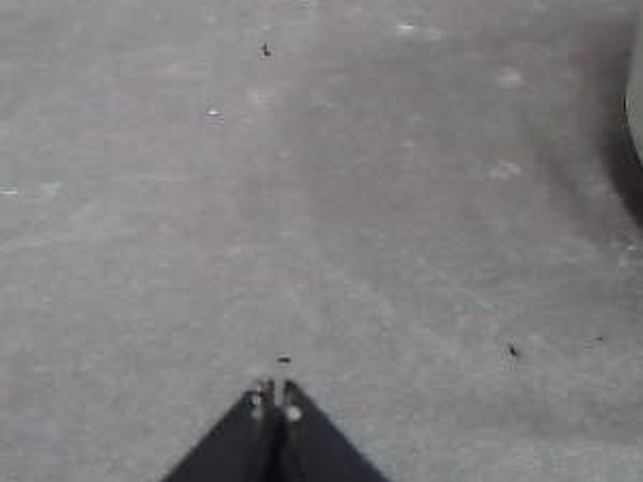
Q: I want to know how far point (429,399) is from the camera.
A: Somewhere near 297 millimetres.
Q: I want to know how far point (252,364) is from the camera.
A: Somewhere near 313 millimetres.
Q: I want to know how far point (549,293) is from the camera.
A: Somewhere near 334 millimetres.
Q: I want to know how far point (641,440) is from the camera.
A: Somewhere near 279 millimetres.
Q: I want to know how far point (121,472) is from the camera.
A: Somewhere near 279 millimetres.
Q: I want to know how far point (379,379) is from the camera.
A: Somewhere near 304 millimetres.
